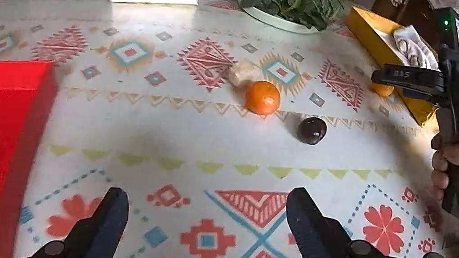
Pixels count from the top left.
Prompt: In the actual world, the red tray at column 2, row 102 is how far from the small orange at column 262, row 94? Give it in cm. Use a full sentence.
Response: Between the red tray at column 2, row 102 and the small orange at column 262, row 94, the distance is 25 centimetres.

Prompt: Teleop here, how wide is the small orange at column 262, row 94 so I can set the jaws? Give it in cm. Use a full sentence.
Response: A grasp on the small orange at column 262, row 94 requires a jaw opening of about 3 centimetres.

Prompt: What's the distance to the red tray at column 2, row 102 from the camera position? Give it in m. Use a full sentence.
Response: From where the picture was taken, the red tray at column 2, row 102 is about 0.21 metres away.

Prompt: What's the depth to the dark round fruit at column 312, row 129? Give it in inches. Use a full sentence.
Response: From the viewpoint of this photo, the dark round fruit at column 312, row 129 is 9 inches away.

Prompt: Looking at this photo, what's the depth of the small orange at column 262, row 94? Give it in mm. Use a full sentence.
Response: Relative to the camera, the small orange at column 262, row 94 sits at a depth of 254 millimetres.

